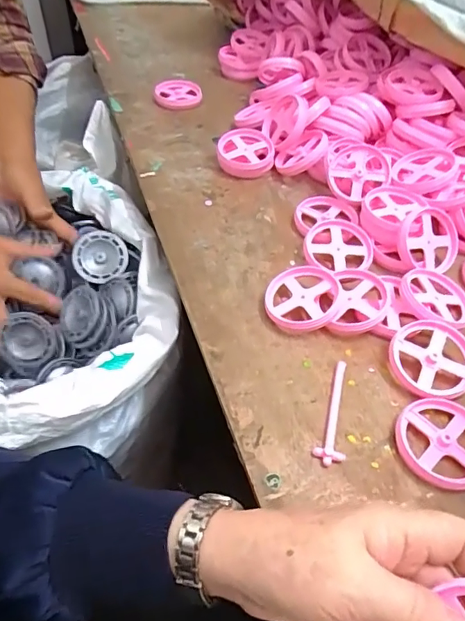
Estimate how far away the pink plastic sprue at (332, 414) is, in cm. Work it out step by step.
Endpoints: (339, 361), (338, 463)
Actual span ≈ 7.5 cm
Span in the image = sqrt((339 - 338)^2 + (463 - 361)^2) = 102 px
Focal length ≈ 480 px
Depth = focal length * actual span / span in the image = 480 * 7.5 / 102 = 35.3 cm
